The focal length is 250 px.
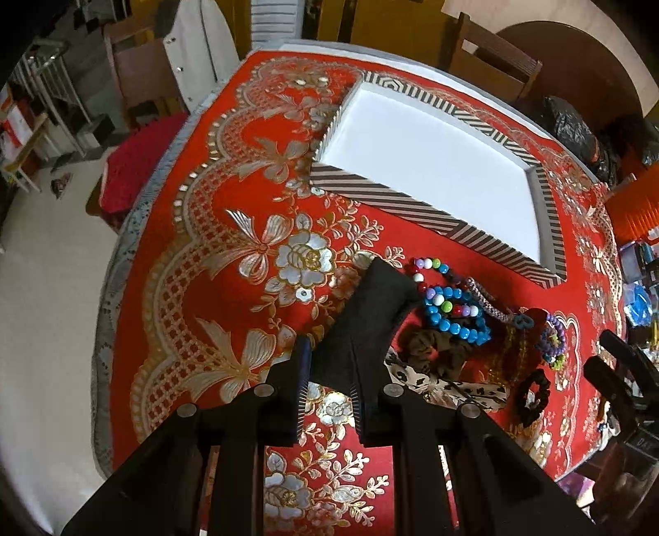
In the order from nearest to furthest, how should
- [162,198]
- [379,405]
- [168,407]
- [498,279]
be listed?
[379,405], [168,407], [162,198], [498,279]

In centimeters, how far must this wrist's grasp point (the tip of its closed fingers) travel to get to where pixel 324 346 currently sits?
4.0

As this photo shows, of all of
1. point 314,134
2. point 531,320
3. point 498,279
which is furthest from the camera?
point 314,134

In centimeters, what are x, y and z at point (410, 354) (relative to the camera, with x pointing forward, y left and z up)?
(18.9, -6.4, -6.2)

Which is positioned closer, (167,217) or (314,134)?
(167,217)

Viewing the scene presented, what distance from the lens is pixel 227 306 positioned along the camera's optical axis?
0.629ft

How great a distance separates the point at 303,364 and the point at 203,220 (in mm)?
181

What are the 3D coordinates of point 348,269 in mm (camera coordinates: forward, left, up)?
(215, -16, 6)

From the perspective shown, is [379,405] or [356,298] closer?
[379,405]

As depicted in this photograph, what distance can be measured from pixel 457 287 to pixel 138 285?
30.0 centimetres

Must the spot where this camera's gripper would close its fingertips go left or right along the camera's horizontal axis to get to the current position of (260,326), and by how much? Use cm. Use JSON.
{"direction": "left", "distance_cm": 5.4}

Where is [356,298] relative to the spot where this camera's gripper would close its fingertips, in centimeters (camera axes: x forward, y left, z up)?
(5.4, -2.0, 1.9)

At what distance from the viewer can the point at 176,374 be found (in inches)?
6.60

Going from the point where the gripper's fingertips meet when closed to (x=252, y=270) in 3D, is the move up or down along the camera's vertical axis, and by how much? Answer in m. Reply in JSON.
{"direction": "up", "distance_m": 0.040}

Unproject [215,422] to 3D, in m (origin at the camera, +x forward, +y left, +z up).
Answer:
(0.065, 0.036, -0.046)

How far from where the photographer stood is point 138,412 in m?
0.149

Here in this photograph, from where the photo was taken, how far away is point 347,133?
0.267 m

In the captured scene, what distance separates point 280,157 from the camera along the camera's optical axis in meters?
0.245

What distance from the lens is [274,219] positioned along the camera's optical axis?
0.725ft

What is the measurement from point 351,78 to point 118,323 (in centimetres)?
46.2

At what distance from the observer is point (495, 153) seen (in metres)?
0.309

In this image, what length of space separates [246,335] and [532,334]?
27.0 centimetres

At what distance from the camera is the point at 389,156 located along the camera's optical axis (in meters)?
0.264

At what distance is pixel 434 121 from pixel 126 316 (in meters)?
0.454

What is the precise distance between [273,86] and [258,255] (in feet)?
0.914

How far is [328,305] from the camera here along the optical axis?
0.668 feet

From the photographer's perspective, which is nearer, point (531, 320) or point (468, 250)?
point (531, 320)
